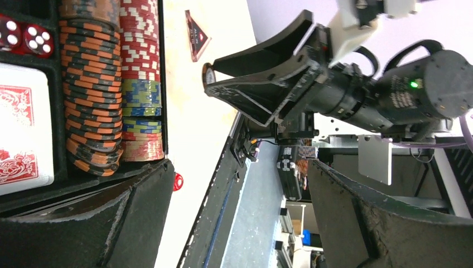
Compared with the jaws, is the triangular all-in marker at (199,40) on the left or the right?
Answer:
left
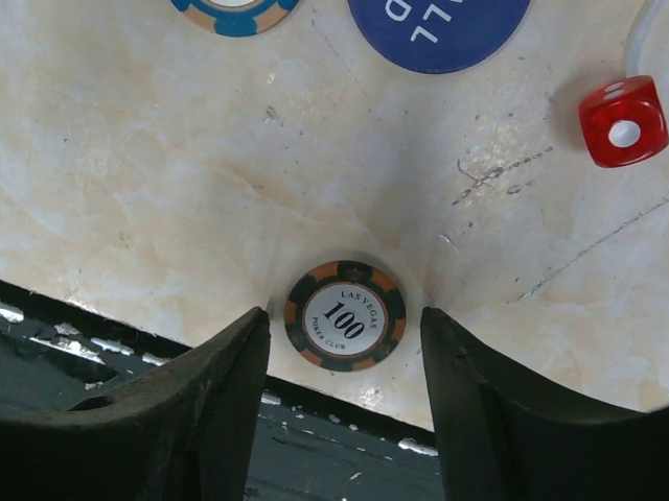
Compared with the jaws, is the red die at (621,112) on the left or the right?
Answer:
right
